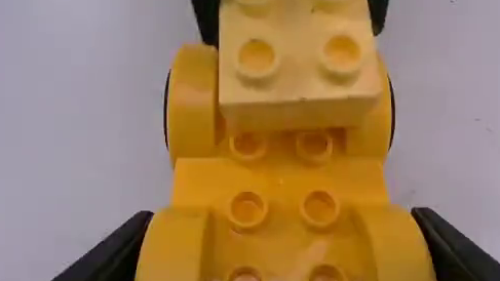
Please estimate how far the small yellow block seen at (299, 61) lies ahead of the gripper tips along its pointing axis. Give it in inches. 0.3
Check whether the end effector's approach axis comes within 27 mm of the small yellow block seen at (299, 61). No
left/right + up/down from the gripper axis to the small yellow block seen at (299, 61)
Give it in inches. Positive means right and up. 0.1, 1.6
